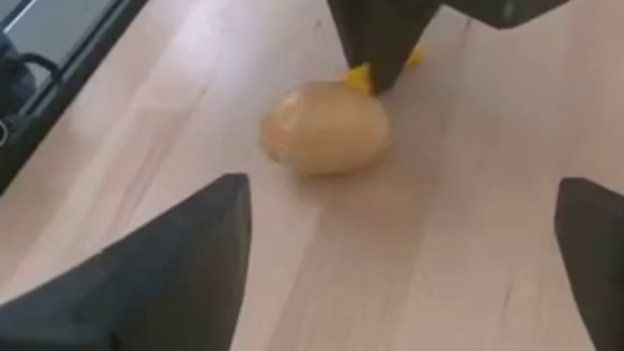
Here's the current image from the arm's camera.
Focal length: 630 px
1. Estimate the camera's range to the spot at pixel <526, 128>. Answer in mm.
270 mm
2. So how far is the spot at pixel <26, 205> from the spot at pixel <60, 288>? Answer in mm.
298 mm
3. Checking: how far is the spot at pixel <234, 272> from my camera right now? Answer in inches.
4 in
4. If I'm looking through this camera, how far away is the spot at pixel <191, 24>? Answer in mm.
401 mm
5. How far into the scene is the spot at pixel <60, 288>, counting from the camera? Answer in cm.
7 cm
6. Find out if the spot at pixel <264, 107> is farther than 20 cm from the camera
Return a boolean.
true
